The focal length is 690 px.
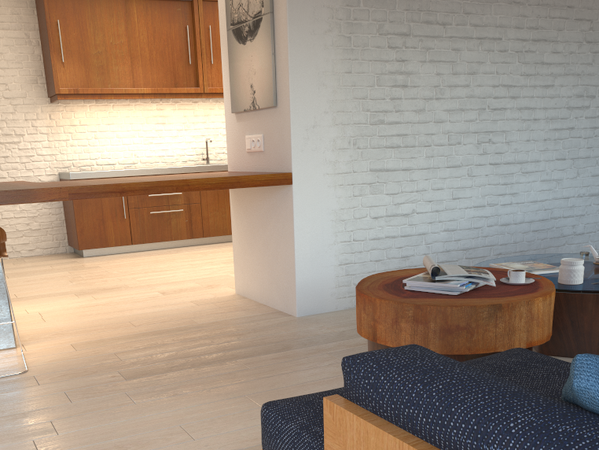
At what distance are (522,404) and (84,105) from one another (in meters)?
7.72

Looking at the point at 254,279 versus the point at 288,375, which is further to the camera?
the point at 254,279

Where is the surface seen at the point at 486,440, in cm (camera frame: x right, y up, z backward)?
(30, -34, -108)

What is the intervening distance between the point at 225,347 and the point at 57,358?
937 mm

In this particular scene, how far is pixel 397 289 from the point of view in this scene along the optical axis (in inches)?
121

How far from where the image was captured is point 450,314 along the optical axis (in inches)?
106

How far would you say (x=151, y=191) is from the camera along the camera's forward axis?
397 centimetres

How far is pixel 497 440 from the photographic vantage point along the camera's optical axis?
106 centimetres

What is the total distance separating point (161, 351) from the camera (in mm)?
3788

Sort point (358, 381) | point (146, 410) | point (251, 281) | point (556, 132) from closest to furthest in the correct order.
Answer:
point (358, 381)
point (146, 410)
point (251, 281)
point (556, 132)

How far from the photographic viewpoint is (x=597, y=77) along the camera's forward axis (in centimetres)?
562

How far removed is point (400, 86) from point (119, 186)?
1.97 metres

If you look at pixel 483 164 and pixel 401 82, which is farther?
pixel 483 164

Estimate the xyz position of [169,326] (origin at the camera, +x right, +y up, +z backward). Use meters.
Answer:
(-0.84, -0.64, -4.37)

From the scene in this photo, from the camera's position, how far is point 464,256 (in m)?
5.15

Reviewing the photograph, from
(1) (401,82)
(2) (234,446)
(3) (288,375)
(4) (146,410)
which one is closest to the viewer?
(2) (234,446)

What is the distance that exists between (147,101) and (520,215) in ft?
15.9

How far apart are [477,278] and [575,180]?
3019 millimetres

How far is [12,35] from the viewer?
7.72 metres

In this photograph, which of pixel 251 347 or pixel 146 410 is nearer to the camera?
pixel 146 410

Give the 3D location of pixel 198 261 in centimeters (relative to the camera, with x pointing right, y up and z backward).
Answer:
(-103, -37, -705)

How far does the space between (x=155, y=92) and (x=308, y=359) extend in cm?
526

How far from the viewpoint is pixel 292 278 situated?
14.8 feet
